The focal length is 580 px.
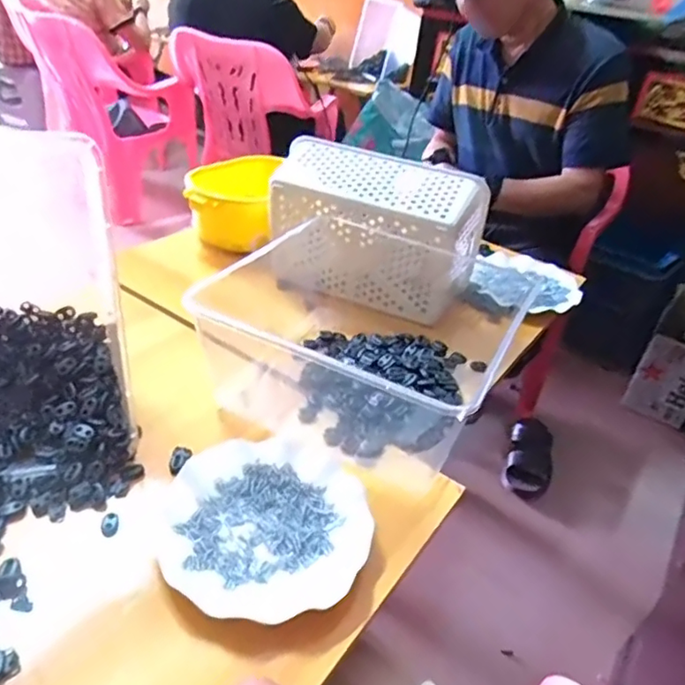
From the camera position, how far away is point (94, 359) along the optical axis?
1.964ft

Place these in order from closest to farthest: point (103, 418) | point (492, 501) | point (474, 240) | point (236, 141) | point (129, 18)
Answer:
point (103, 418), point (474, 240), point (492, 501), point (236, 141), point (129, 18)

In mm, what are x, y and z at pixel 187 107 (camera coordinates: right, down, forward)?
(-572, -869, 2131)

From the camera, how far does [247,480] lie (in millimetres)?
553

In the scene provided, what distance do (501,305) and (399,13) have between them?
5.723ft

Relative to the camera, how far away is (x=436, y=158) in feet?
4.489

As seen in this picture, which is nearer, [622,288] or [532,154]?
[532,154]

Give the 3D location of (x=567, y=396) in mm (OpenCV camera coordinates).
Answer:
(641, 155, 1647)

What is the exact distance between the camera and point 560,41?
1225 mm

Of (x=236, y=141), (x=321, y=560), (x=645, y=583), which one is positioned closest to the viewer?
(x=321, y=560)

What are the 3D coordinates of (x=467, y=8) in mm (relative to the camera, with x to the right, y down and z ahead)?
(254, -679, 1172)

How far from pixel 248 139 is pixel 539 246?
1088 mm

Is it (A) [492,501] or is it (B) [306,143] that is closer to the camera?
(B) [306,143]

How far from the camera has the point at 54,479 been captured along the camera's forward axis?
1.735 ft

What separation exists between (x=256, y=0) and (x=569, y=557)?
5.975 ft

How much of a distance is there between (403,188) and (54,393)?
1.636 ft

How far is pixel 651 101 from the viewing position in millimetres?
1415

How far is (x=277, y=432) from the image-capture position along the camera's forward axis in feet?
1.951

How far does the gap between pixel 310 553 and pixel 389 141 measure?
153.0 cm

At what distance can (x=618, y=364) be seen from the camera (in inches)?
70.52

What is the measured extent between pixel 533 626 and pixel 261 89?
64.54 inches

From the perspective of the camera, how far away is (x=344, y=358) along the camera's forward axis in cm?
74.4

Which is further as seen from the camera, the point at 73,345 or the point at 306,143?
the point at 306,143
